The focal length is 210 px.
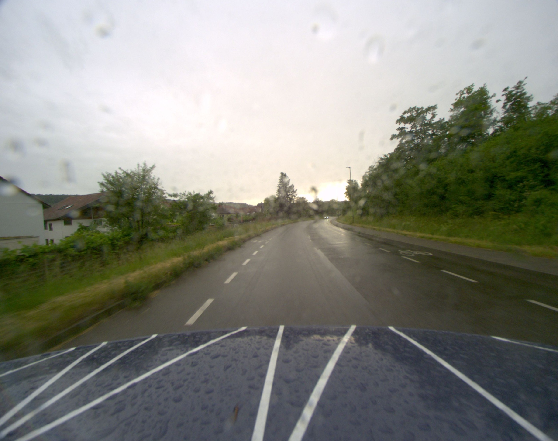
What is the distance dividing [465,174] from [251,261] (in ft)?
45.3

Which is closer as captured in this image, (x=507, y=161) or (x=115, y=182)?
(x=507, y=161)

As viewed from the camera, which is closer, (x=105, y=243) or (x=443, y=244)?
(x=443, y=244)

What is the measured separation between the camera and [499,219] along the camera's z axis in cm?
958

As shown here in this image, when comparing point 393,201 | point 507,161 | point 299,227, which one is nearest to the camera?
point 507,161

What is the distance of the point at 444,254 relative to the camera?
24.8 feet

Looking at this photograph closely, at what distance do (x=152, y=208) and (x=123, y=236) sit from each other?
267 cm

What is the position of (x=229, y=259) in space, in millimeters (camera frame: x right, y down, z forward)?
(-2039, 1619, 8836)

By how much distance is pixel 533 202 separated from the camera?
827 cm

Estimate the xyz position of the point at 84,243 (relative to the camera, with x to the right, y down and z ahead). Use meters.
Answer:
(-9.14, 1.10, 10.17)

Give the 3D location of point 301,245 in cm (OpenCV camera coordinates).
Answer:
(135, 144, 1240)

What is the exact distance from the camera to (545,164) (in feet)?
30.2

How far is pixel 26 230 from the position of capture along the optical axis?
1951 centimetres

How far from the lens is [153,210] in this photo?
1425 centimetres

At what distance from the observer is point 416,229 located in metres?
14.2

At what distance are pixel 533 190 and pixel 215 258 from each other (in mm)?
13757

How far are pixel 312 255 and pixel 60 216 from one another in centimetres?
4755

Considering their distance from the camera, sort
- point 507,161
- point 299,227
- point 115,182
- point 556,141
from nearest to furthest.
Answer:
1. point 556,141
2. point 507,161
3. point 115,182
4. point 299,227

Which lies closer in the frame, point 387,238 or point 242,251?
point 242,251

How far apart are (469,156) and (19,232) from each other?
36934 millimetres

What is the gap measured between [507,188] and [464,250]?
471 cm

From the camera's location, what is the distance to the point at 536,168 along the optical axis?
8857 mm

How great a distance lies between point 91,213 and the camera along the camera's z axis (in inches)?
1597
